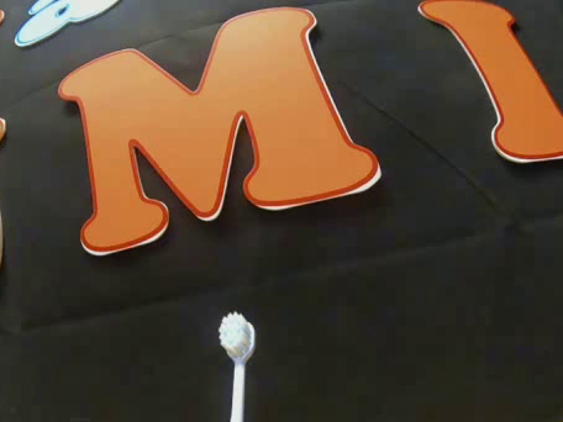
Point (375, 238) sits 44.3 cm from the camera.
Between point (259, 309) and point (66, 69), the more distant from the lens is point (66, 69).
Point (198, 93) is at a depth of 48.0 cm.
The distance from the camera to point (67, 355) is 44.0 cm.
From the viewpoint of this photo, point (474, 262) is 43.1 cm away.
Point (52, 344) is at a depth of 44.4 cm.
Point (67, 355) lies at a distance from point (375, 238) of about 43.5 cm.
